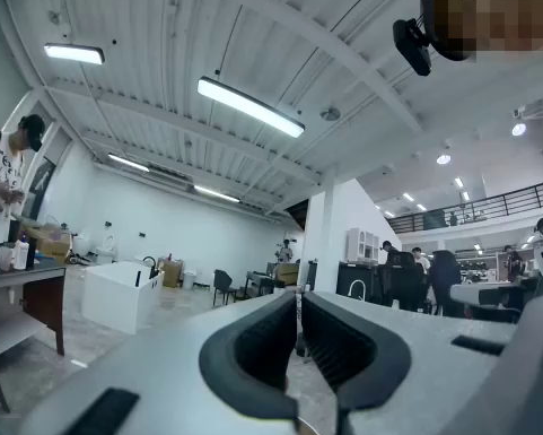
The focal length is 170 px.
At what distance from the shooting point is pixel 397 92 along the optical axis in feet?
3.641

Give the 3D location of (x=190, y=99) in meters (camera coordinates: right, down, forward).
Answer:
(-1.066, -1.459, 1.820)

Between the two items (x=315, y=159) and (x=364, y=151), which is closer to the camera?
(x=364, y=151)

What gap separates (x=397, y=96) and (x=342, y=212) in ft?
5.733

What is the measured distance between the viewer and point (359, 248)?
3.272m

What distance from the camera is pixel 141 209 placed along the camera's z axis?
417.2 cm

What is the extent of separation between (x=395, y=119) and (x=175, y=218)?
16.897 ft

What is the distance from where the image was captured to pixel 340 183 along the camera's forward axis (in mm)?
2540

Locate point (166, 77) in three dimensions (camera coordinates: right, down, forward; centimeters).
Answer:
(-126.9, -158.4, 149.2)

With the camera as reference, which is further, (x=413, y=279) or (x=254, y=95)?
(x=254, y=95)

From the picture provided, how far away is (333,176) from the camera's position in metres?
2.524

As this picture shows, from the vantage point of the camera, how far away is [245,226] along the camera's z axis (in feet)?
16.617

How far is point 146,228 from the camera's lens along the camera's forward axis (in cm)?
416.9

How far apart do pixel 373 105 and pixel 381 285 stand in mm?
1904

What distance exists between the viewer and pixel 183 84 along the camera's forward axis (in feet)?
5.184

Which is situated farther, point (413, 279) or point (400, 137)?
point (400, 137)

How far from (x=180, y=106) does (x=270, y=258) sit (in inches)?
169.63

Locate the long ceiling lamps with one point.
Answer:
[250,105]
